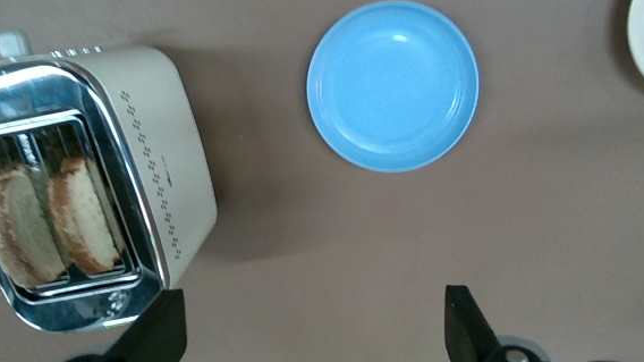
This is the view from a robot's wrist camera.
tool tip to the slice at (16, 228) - 11.9in.
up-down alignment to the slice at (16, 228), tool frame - 1.2in down.
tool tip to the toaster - 11.2in.
